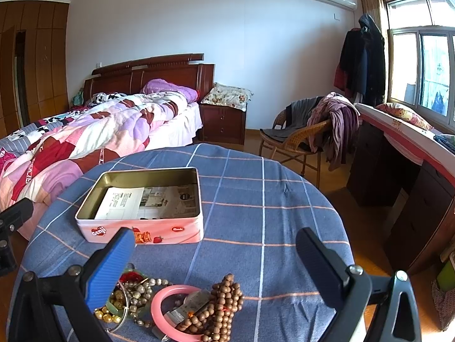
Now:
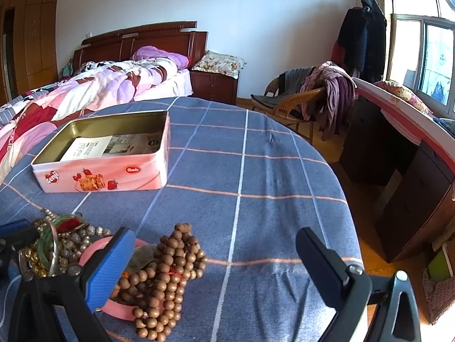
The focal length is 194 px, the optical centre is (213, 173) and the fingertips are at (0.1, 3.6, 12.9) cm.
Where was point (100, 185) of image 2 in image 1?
[146, 239]
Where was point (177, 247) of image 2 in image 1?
[227, 291]
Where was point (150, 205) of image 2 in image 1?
[194, 256]
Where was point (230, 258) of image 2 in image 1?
[260, 294]
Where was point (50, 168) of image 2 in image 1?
[97, 223]
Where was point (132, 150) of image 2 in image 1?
[167, 204]
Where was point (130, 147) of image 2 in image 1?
[164, 200]
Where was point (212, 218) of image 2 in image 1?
[244, 265]
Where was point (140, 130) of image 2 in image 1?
[171, 183]
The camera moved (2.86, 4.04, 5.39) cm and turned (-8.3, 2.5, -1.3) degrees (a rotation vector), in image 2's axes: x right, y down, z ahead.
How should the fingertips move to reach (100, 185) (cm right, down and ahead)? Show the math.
Same point in image 1: (146, 239)
Lens distortion: too large to triangulate
Depth ≈ 20.4 cm
Right of the camera ≈ -13.6 cm
Down from the camera ≈ 1.4 cm
Offset = (right, down, depth) - fingertips = (-13.6, 1.4, 20.4) - (0.1, 3.6, 12.9) = (-13.7, -2.2, 7.5) cm
Between the fingers? no
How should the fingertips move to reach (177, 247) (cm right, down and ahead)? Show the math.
Same point in image 1: (227, 291)
Lens distortion: too large to triangulate
Depth ≈ 12.7 cm
Right of the camera ≈ -2.5 cm
Down from the camera ≈ 5.1 cm
Offset = (right, down, depth) - fingertips = (-2.5, 5.1, 12.7) - (0.1, 3.6, 12.9) = (-2.6, 1.5, -0.2) cm
Between the fingers? maybe
